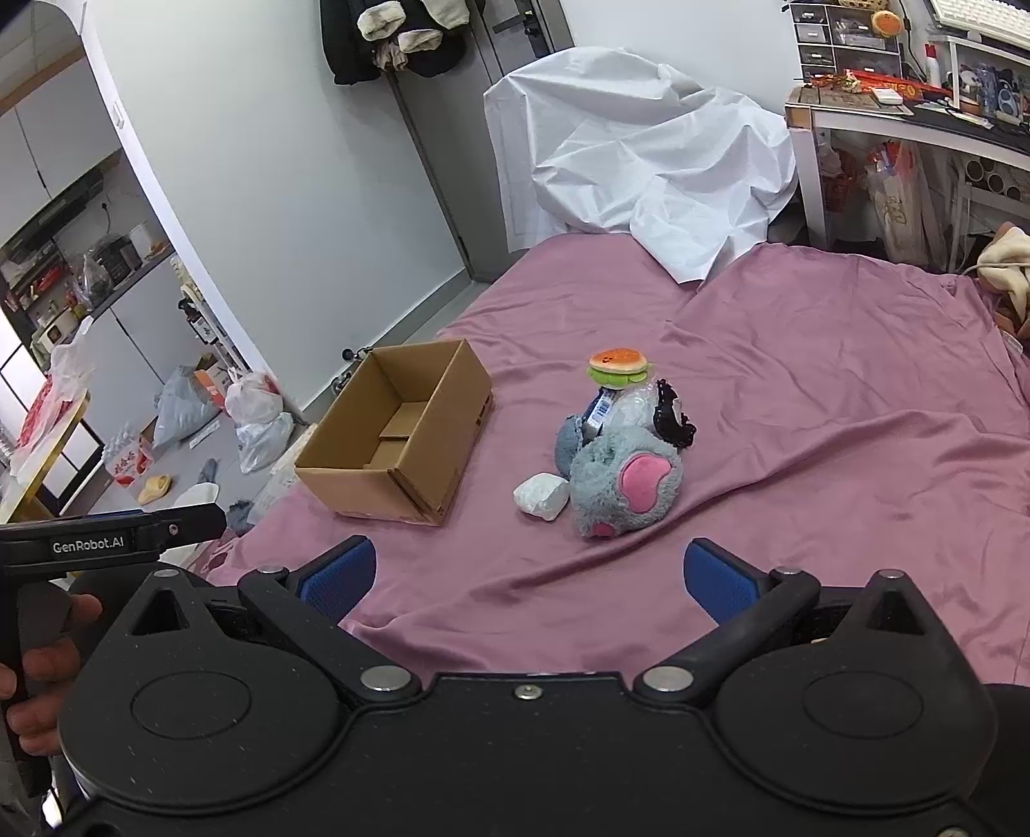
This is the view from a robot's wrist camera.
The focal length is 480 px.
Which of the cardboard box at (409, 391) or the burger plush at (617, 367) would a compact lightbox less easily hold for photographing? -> the cardboard box
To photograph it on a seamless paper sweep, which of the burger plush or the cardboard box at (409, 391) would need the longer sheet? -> the cardboard box
